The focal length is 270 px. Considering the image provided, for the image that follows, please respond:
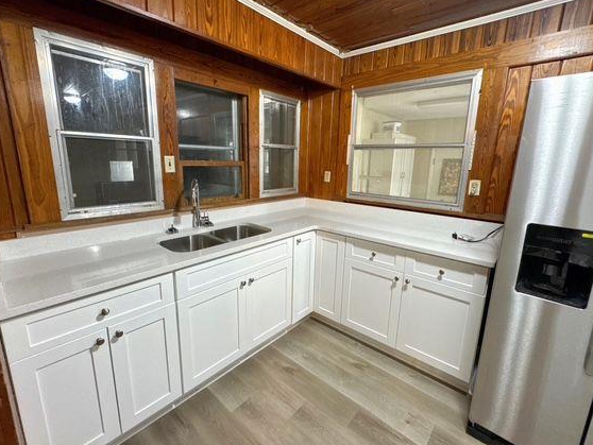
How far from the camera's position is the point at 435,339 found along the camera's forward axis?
1777 millimetres

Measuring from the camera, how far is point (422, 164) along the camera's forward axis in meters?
2.31

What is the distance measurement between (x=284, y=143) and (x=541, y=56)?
1.86m

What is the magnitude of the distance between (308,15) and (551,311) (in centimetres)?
216

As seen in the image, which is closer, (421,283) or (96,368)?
(96,368)

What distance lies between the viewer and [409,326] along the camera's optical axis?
1.88 m

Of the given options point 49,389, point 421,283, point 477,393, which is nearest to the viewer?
point 49,389

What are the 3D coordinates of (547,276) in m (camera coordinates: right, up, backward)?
(1.10, -0.24, -1.22)

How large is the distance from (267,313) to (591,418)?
1652 millimetres

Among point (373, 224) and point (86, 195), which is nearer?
point (86, 195)

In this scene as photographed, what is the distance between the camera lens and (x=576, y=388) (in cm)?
119

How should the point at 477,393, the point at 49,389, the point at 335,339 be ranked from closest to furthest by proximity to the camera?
the point at 49,389
the point at 477,393
the point at 335,339

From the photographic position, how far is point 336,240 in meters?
2.16

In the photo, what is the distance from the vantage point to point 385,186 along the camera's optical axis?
2539 mm

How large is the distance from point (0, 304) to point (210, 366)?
1.05 meters

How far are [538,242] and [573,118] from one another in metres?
0.51

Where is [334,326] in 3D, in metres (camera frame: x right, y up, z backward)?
(0.32, -0.87, -2.34)

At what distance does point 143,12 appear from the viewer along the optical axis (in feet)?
4.17

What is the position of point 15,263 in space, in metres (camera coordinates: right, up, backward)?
(-1.30, -0.19, -1.27)

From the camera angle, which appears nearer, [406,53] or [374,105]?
[406,53]

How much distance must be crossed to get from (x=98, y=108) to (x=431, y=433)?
250 cm

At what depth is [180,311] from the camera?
1.43m

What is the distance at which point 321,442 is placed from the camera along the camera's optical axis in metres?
1.45
